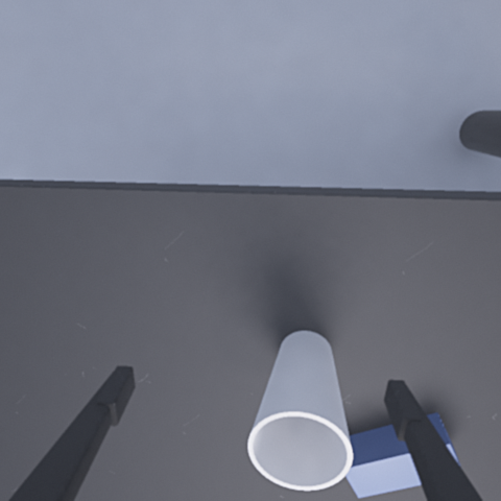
Please identify which of the block and the cup is closest to the gripper fingertips. -> the cup
The spot at pixel (42, 340) right of the gripper? Return a boolean. -> false
Quick one: in the hand's frame, is the spot at pixel (213, 388) up or down from the tool line, and how far? -> 18.4 cm down
How much reach is still needed along the approach axis to get level with the spot at pixel (42, 340)? -> 21.2 cm
